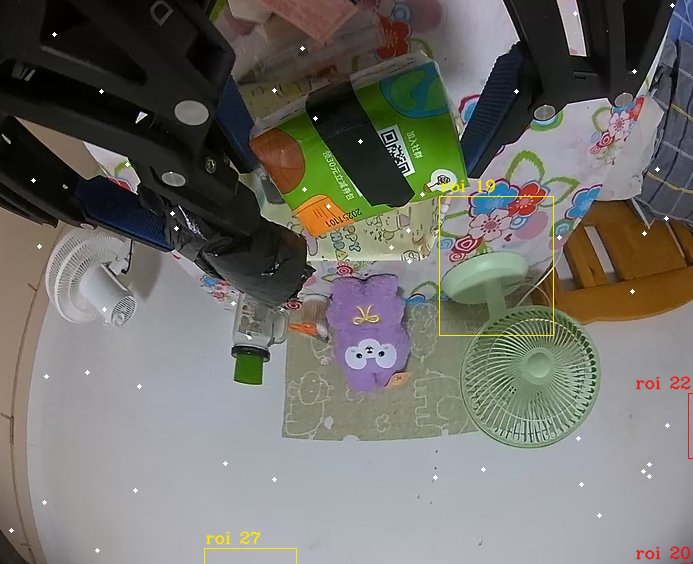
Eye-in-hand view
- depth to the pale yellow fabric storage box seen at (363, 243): 308 mm
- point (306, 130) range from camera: 92 mm
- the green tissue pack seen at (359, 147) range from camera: 97 mm
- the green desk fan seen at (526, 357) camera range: 342 mm
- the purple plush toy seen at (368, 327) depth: 508 mm
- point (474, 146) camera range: 89 mm
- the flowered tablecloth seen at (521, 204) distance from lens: 361 mm
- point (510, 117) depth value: 68 mm
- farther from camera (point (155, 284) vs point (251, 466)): Point (155, 284)
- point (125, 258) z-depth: 626 mm
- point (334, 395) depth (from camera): 581 mm
